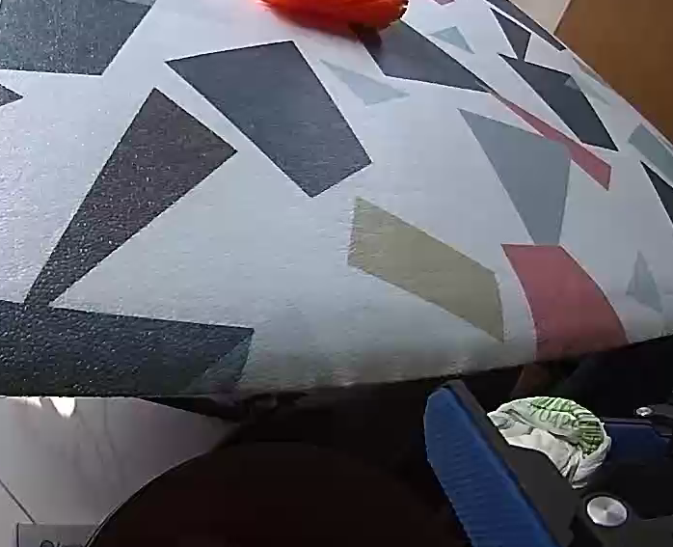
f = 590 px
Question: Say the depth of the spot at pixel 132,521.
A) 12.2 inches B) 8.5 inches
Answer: A

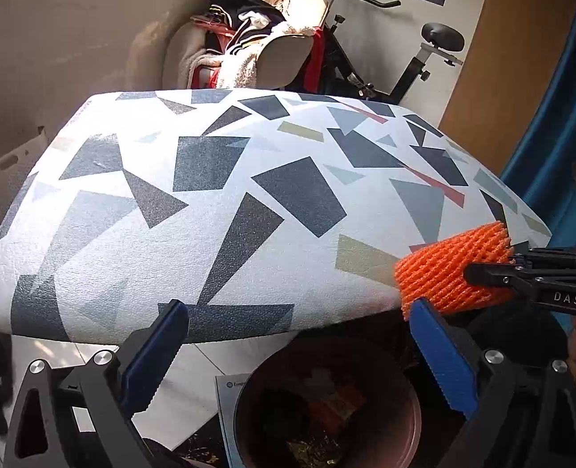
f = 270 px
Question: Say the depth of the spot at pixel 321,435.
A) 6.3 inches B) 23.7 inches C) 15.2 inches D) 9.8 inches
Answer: C

